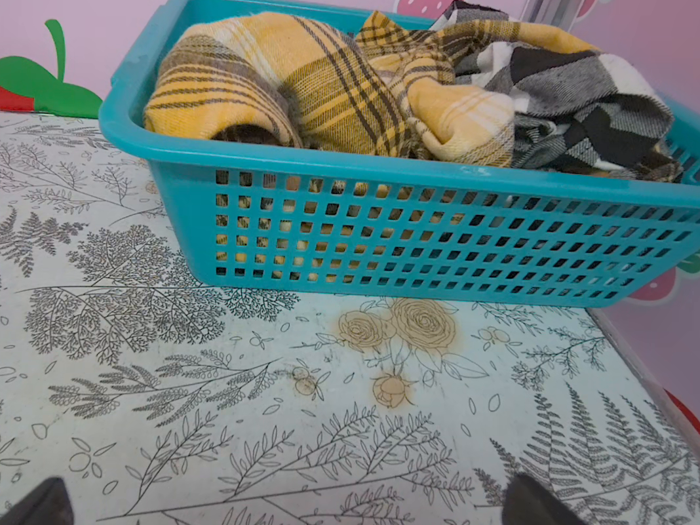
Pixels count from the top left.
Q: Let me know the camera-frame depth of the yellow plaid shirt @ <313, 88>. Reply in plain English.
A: The depth of the yellow plaid shirt @ <313, 88> is 23.8 centimetres.
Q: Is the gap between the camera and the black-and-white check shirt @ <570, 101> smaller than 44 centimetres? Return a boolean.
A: true
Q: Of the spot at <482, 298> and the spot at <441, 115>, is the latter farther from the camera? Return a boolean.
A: false
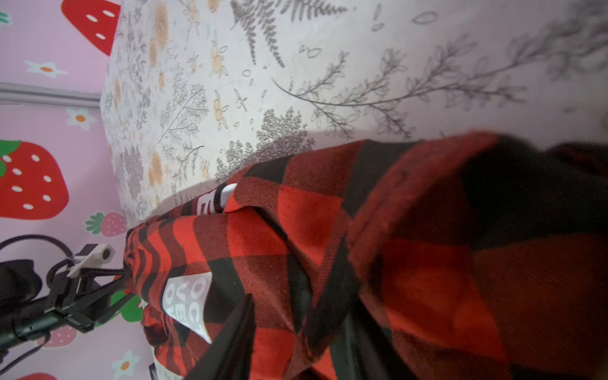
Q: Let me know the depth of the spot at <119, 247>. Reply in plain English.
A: The depth of the spot at <119, 247> is 60.2 centimetres.
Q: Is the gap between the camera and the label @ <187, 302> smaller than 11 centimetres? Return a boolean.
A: false
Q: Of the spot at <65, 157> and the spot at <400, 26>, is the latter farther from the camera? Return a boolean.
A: false
